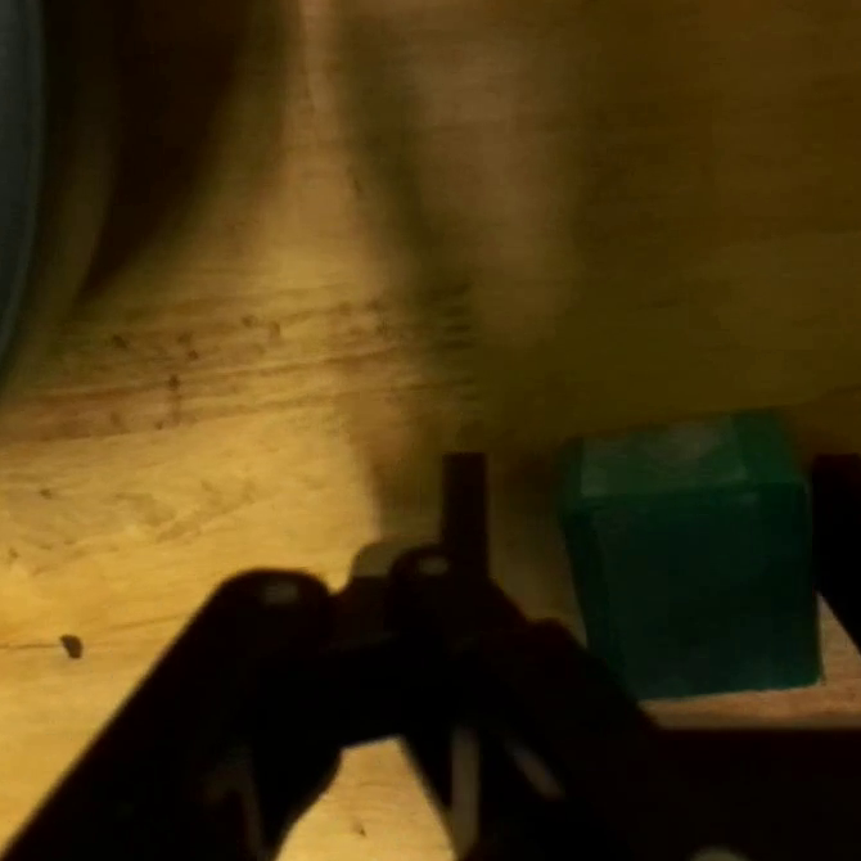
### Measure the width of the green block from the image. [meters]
0.037 m

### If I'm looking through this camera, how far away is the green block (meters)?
0.146 m

